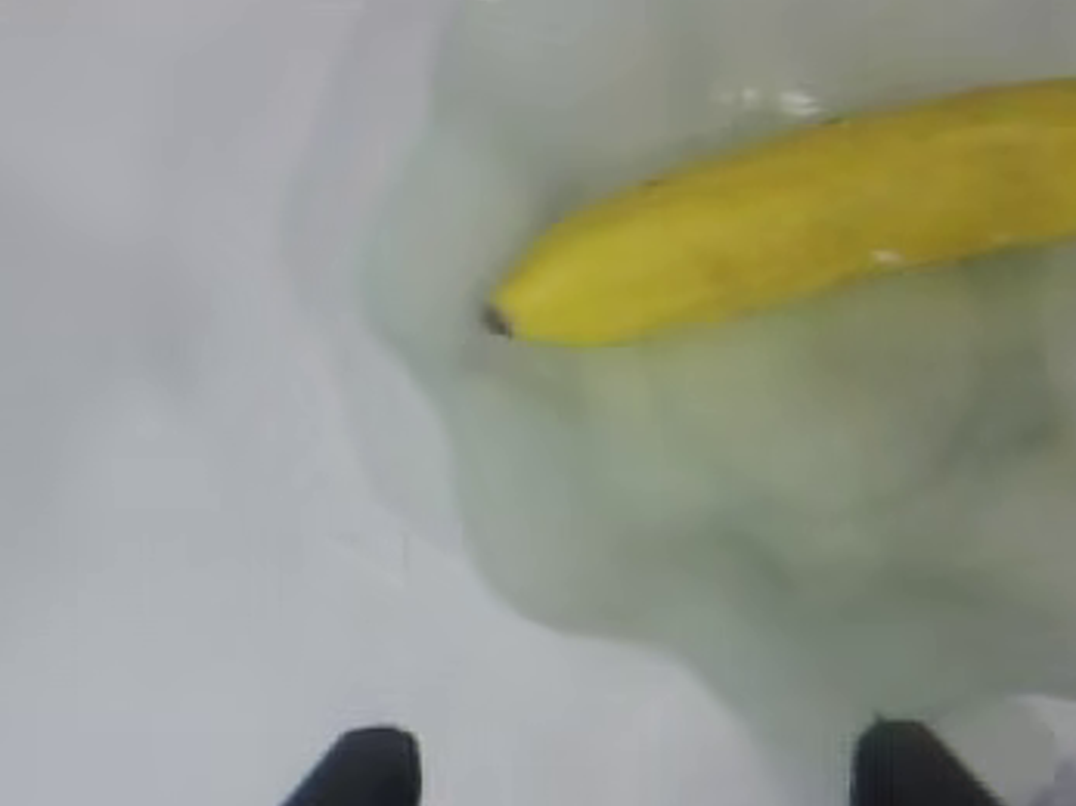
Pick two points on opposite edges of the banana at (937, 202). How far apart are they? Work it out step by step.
Real size ≈ 3.8 cm
Endpoints: (921, 105), (947, 261)
Size in pixels = √((947 - 921)² + (261 - 105)²) = 158 px
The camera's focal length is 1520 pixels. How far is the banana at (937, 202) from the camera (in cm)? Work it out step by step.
Distance = focal length · real size / size in pixels = 1520 · 3.8 / 158 = 36.6 cm
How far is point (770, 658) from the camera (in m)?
0.37
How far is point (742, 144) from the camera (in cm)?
40.3
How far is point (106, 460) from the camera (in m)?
0.37
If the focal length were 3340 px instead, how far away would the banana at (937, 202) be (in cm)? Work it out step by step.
Distance = focal length · real size / size in pixels = 3340 · 3.8 / 158 = 80.3 cm
